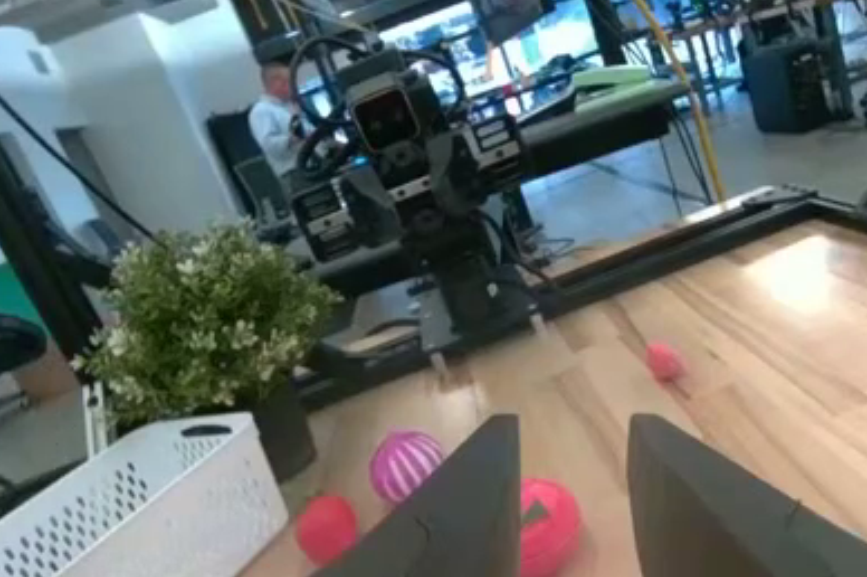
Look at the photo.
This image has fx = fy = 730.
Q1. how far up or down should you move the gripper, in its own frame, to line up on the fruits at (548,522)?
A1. down: 17.4 cm

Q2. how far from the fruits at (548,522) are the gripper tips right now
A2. 27.5 cm

